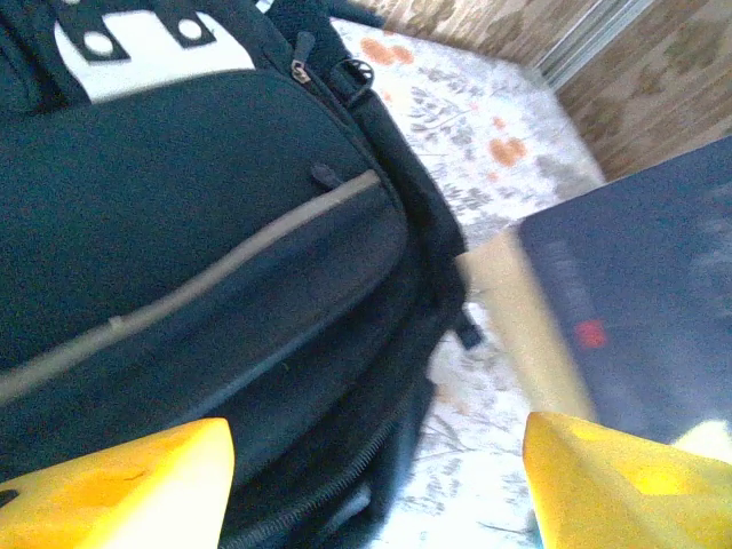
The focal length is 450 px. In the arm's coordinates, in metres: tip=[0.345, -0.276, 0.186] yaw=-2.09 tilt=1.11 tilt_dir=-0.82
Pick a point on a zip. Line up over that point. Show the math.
Zip: pixel (283, 520)
Going straight down, the gripper lands at: (242, 494)
Offset right in the image: about 0.017 m
Offset up in the image: about -0.009 m
Image right, in the arm's axes = (cos(yaw), sin(yaw)) = (cos(-2.09), sin(-2.09)) = (-0.496, -0.868)
Image up, in the arm's axes = (-sin(yaw), cos(yaw)) = (0.868, -0.496)
Move = offset right * image right + offset up * image up = 0.017 * (-0.496, -0.868) + (-0.009) * (0.868, -0.496) = (-0.016, -0.010) m
New position = tip + move = (0.345, -0.276) + (-0.016, -0.010) = (0.329, -0.286) m
Length of the move = sqrt((-0.016)^2 + (-0.010)^2) = 0.019 m
Lined up already (within 0.02 m)? 0.019 < 0.02, so yes
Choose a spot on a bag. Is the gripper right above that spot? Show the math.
Bag: pixel (230, 239)
Going straight down, the gripper lands at: (242, 494)
Offset right in the image: about -0.024 m
Offset up in the image: about 0.110 m
Image right, in the arm's axes = (cos(yaw), sin(yaw)) = (cos(-2.09), sin(-2.09)) = (-0.496, -0.868)
Image up, in the arm's axes = (-sin(yaw), cos(yaw)) = (0.868, -0.496)
Move = offset right * image right + offset up * image up = -0.024 * (-0.496, -0.868) + 0.110 * (0.868, -0.496) = (0.107, -0.034) m
New position = tip + move = (0.345, -0.276) + (0.107, -0.034) = (0.452, -0.310) m
Length of the move = sqrt(0.107^2 + (-0.034)^2) = 0.112 m
Lined up (within 0.02 m)? 0.112 >= 0.02, so no
